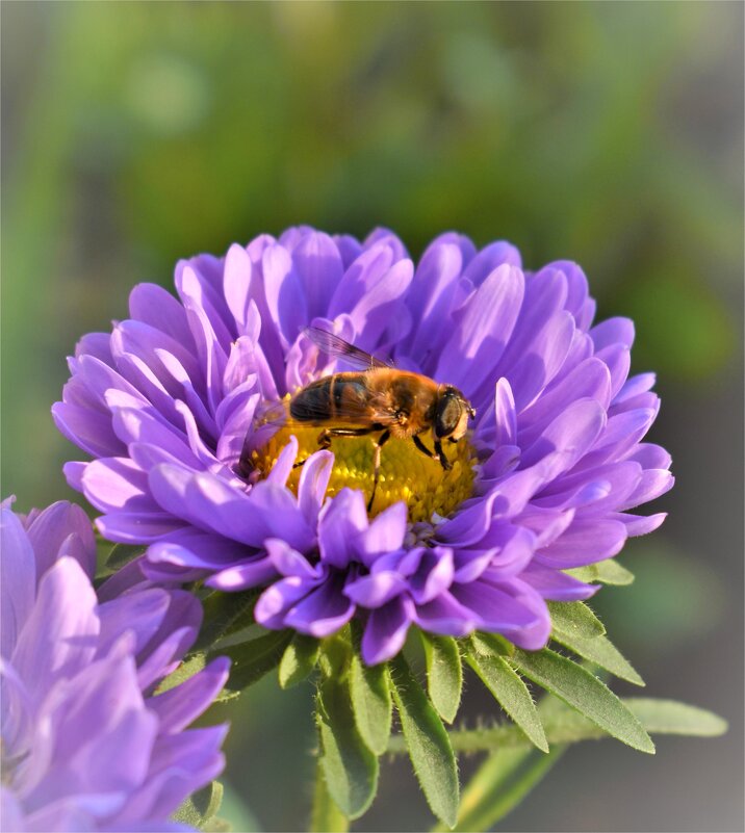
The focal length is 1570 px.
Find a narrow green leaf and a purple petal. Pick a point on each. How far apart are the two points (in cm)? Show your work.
Narrow green leaf: pixel (585, 728), depth ≈ 15.0 cm
Purple petal: pixel (57, 628), depth ≈ 11.9 cm
Difference across the image ≈ 4.6 cm
Depth difference = 15.0 - 11.9 = 3.1 cm
Straight-line distance = sqrt(difference across the image^2 + depth difference^2) = sqrt(4.6^2 + 3.1^2) = 5.5 cm
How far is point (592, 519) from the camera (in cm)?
12.6
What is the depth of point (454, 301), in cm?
15.4
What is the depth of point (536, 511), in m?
0.13
